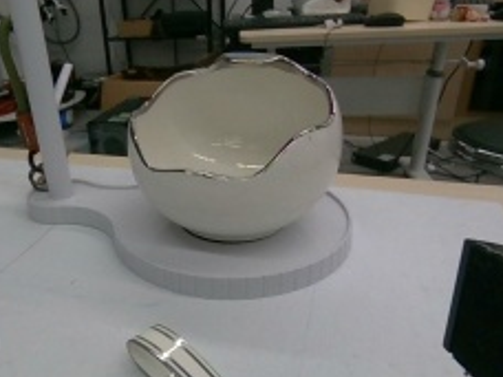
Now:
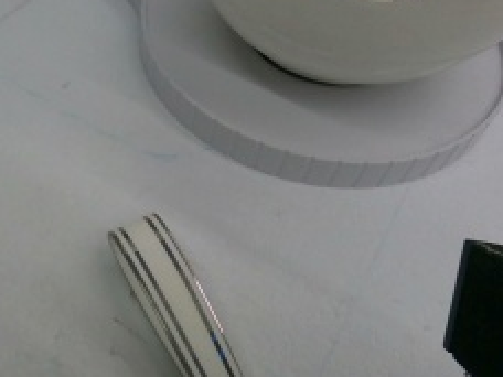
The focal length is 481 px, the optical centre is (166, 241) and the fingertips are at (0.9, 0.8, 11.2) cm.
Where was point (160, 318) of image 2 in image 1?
out of view
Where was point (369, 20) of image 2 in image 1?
[248, 192]
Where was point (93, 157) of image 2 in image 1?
[103, 315]
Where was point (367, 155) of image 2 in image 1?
[280, 269]
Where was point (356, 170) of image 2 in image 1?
[276, 279]
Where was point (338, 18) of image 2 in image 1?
[232, 195]
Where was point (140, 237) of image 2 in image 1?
[150, 335]
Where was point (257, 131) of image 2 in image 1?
[207, 272]
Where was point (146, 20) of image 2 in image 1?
[119, 234]
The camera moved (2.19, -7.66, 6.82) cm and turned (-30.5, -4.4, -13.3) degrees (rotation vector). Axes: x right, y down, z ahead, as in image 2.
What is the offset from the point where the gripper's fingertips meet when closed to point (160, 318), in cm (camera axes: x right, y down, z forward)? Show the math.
Match in image 1: out of view, so can't triangulate
Estimated depth ≈ 14.5 cm
Right of the camera = (x - centre x) × depth / focal length = (160 - 166) × 14.5 / 481 = -0.2 cm
Down from the camera = (y - centre y) × depth / focal length = (318 - 241) × 14.5 / 481 = 2.3 cm
From the fingertips = (right, down, depth) - fingertips = (-0.2, 2.3, 14.5) - (0.9, 0.8, 11.2) = (-1.1, 1.5, 3.3) cm
If I closed now, would that point be between the fingertips? no
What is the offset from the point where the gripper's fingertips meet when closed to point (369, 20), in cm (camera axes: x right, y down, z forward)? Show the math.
Match in image 1: (248, 192)
Lens distortion: small
Without the rotation = (248, 192) rotated by (30.5, 4.4, 13.3) degrees = (356, -80)
Shift in y = -80 - 20 = -100 px
Pixels from centre = -80 - 241 = -321 px
Depth = (focal length × move down - pixels from centre × move ahead) / shift = (481 × (-7.66) - (-321) × 6.82) / (-100) = (-3684.46 - (-2189.22)) / (-100) = -1495.24 / (-100) = 15.0 cm
Right of the camera = (x - centre x) × depth / focal length = (369 - 166) × 15.0 / 481 = 6.3 cm
Down from the camera = (y - centre y) × depth / focal length = (20 - 241) × 15.0 / 481 = -6.9 cm
From the fingertips = (right, down, depth) - fingertips = (6.3, -6.9, 15.0) - (0.9, 0.8, 11.2) = (5.4, -7.7, 3.8) cm
If I closed now, would that point be between the fingertips? no
